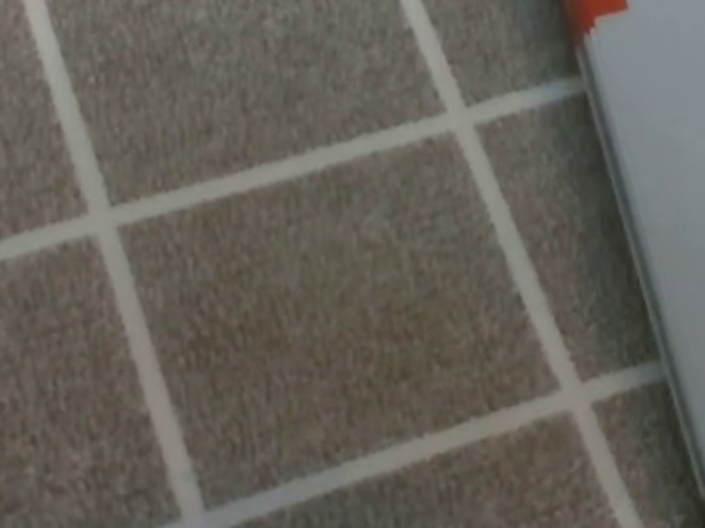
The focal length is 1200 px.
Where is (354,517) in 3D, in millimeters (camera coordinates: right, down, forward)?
(0, 34, 160)

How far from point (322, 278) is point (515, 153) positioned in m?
0.035

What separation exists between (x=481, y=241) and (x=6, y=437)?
7.1 cm

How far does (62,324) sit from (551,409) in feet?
0.225

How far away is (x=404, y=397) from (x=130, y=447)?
0.038 metres

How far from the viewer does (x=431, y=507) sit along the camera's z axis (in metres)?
0.161

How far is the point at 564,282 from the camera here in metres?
0.174

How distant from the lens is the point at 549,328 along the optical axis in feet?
0.562

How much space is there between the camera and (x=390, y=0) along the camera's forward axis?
18.6 centimetres

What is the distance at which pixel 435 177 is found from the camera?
0.177 metres

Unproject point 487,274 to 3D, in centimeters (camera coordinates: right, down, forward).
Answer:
(1.9, 0.2, 17.3)

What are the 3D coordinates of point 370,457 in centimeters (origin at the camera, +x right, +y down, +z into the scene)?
(0.2, 2.6, 16.2)

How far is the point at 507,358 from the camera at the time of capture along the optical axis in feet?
0.555

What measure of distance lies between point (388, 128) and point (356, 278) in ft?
0.080

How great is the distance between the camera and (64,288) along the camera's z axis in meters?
0.165

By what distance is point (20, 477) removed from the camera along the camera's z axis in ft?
0.514

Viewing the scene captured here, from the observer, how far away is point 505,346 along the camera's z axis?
17.0 cm
